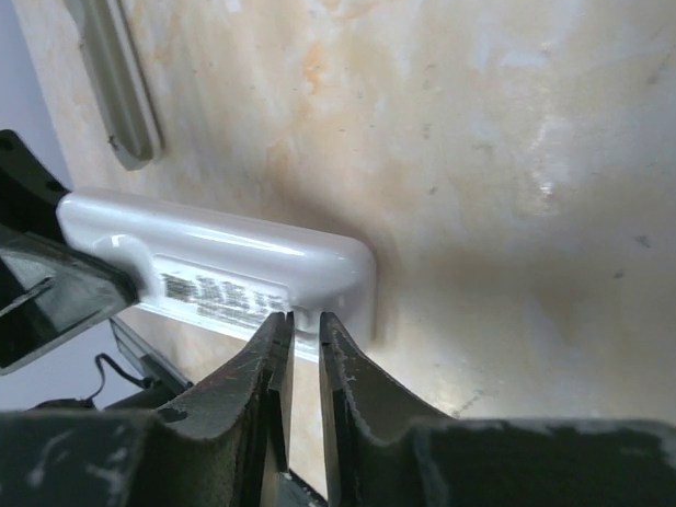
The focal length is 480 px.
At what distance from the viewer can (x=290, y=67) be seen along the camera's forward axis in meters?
0.160

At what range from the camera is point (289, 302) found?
155 millimetres

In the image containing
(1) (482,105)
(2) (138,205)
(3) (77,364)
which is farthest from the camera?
(3) (77,364)

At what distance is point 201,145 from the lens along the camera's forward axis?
24.0 centimetres

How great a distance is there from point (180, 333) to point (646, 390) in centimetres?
36.0

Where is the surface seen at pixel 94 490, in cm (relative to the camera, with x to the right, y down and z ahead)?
(-1.6, 1.5, 3.0)

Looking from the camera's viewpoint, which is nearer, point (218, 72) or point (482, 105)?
point (482, 105)

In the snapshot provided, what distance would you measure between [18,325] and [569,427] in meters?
0.230

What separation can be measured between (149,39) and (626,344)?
0.852 ft

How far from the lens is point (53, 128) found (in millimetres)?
626

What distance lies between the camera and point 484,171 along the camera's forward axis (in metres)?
0.113

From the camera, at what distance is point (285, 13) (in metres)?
0.154

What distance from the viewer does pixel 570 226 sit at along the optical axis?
10.1cm

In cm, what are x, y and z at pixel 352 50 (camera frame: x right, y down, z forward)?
(0.4, -5.8, 13.5)

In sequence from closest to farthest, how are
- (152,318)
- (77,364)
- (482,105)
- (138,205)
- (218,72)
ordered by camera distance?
1. (482,105)
2. (138,205)
3. (218,72)
4. (152,318)
5. (77,364)

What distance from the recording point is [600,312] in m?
0.101

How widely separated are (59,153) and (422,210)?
652mm

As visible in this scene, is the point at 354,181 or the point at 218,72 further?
the point at 218,72

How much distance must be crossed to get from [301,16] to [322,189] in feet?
0.182

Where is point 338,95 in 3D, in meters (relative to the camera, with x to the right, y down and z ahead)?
(0.000, -0.048, 0.146)

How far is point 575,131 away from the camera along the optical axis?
94 mm

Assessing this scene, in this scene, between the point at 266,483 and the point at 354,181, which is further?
the point at 354,181

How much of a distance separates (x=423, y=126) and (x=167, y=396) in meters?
0.418
